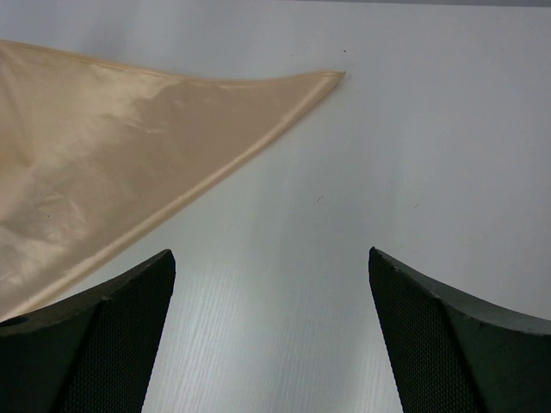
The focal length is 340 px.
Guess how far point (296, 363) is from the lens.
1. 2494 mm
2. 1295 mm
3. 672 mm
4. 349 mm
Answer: 4. 349 mm
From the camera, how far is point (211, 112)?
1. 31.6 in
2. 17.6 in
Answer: 2. 17.6 in
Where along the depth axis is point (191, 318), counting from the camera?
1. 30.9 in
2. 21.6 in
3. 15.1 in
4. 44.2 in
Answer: 3. 15.1 in
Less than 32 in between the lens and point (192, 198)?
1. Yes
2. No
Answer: 1. Yes
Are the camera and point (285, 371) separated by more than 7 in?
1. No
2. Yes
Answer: 2. Yes
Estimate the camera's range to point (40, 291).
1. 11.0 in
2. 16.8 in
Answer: 2. 16.8 in
